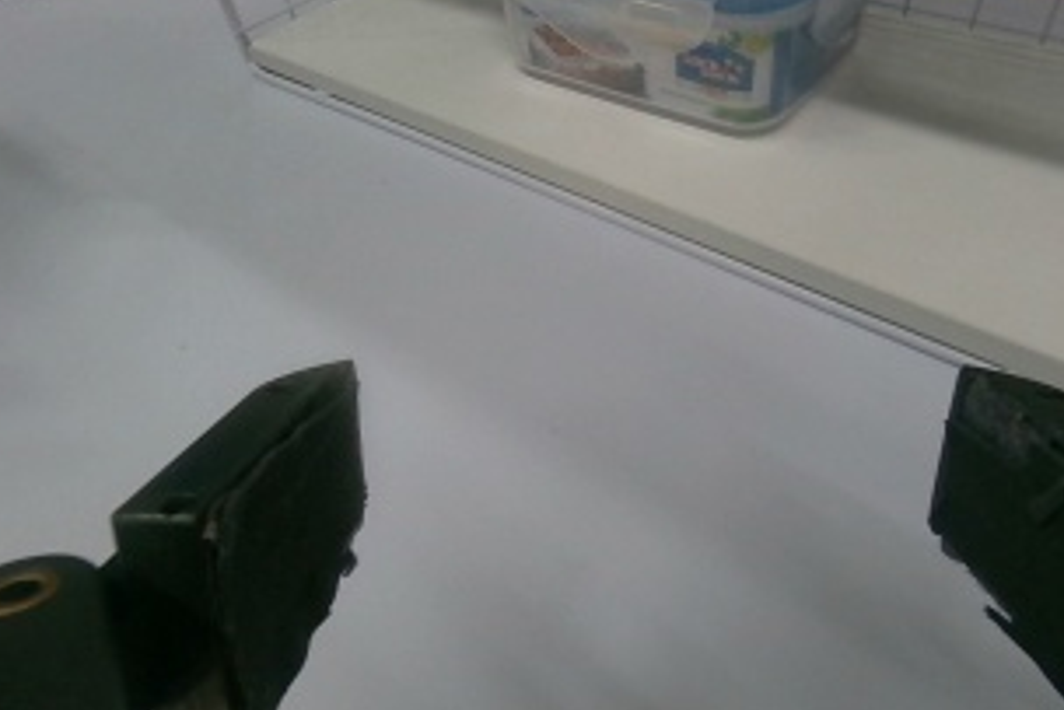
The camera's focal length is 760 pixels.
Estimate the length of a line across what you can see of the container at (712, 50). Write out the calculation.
True size ≈ 11.9 cm
Edges: (516, 43), (848, 43)
Size in pixels = 848 − 516 = 332 px
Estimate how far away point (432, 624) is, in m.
0.163
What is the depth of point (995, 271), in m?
0.201
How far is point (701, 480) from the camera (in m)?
0.181
